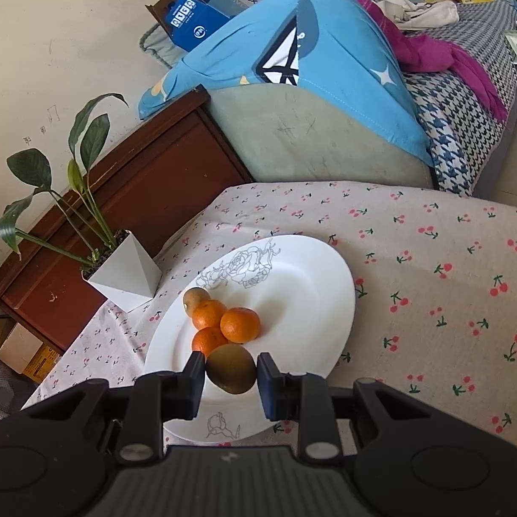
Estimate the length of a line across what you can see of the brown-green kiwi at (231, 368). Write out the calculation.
Real size: about 2.1 cm
Opposite edges: (215, 385), (248, 352)
Apparent size = sqrt((248 - 215)^2 + (385 - 352)^2) = 47 px
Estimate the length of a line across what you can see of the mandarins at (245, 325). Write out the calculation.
Real size: about 3.2 cm
Opposite edges: (219, 325), (261, 325)
Apparent size = 261 - 219 = 42 px
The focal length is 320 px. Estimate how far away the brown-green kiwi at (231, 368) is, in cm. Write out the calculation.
Depth = focal length * real size / apparent size = 320 * 2.1 / 47 = 14.3 cm
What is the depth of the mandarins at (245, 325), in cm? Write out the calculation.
Depth = focal length * real size / apparent size = 320 * 3.2 / 42 = 24.4 cm
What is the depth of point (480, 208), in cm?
18.9
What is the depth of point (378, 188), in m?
0.278
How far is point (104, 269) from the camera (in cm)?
37.5
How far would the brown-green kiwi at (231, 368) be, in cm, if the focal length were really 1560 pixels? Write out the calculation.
Depth = focal length * real size / apparent size = 1560 * 2.1 / 47 = 69.7 cm
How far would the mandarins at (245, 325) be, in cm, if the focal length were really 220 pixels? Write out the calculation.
Depth = focal length * real size / apparent size = 220 * 3.2 / 42 = 16.8 cm
